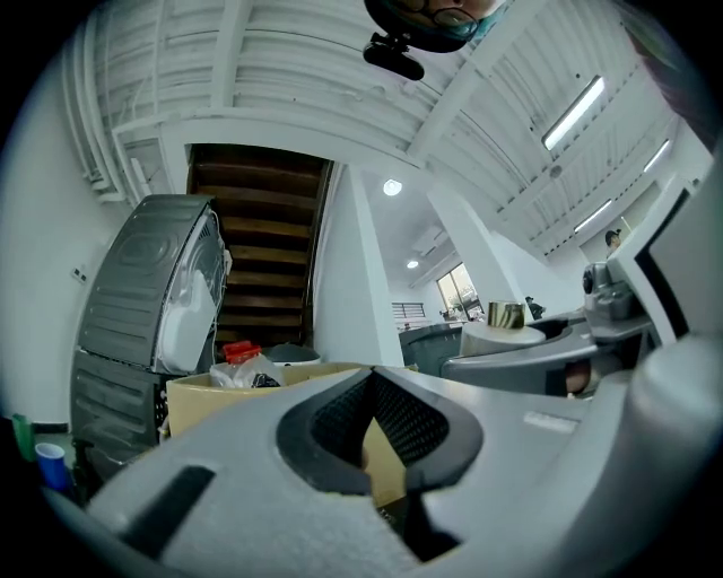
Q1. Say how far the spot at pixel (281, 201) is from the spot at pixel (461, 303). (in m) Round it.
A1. A straight line from the spot at pixel (281, 201) to the spot at pixel (461, 303) would be 6.1 meters long.

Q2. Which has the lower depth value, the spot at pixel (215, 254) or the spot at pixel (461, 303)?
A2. Comparing the spot at pixel (215, 254) with the spot at pixel (461, 303), the nearer to the camera is the spot at pixel (215, 254).

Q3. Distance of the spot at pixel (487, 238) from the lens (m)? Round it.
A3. Looking through the camera, the spot at pixel (487, 238) is about 1.1 meters away.

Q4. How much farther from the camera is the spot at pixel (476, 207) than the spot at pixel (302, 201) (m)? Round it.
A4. Relative to the spot at pixel (302, 201), the spot at pixel (476, 207) is further back by 0.6 meters.

